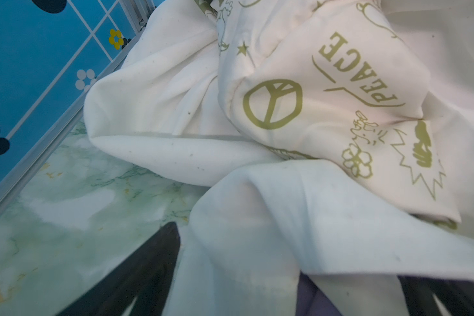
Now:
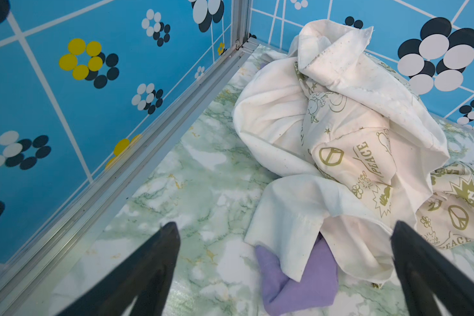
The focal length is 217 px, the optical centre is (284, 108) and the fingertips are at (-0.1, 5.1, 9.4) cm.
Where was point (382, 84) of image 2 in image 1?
out of view
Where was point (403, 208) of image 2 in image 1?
[469, 154]
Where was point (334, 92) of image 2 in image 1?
out of view
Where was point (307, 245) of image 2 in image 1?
out of view
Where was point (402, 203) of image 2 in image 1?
[462, 145]
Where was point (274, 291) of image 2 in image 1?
out of view
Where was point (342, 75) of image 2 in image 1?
out of view
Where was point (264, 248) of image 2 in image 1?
out of view
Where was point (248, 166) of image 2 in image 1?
[160, 191]
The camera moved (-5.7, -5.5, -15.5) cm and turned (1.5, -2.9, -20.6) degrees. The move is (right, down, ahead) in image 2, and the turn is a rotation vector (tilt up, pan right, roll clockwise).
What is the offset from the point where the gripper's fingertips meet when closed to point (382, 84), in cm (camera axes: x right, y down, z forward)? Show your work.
In image 1: out of view, so can't triangulate
Depth by eye ≈ 28.6 cm
Right of the camera ≈ 12.9 cm
Down from the camera ≈ -2.9 cm
From the fingertips = (right, down, depth) − fingertips = (12.9, -2.9, 28.6) − (-0.1, 5.1, 9.4) = (13.0, -8.0, 19.2) cm
If I closed now, would that point be between the fingertips? no
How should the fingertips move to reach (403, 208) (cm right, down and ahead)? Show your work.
In image 1: (469, 154)
Lens distortion: small
Without the rotation = (469, 154) rotated by (-1.5, 2.9, 20.6) degrees = (459, 230)
Disparity in x = 459 − 403 = 56 px
Pixels from centre = 459 − 284 = 175 px
Depth = (focal length × move right − pixels from centre × move ahead) / disparity = (217 × (-5.7) − 175 × (-15.5)) / 56 = (-1236.9 − (-2712.5)) / 56 = 1475.6 / 56 = 26.3 cm
Right of the camera ≈ 14.5 cm
Down from the camera ≈ 11.4 cm
From the fingertips = (right, down, depth) − fingertips = (14.5, 11.4, 26.3) − (-0.1, 5.1, 9.4) = (14.6, 6.3, 16.9) cm
If I closed now, would that point be between the fingertips? no
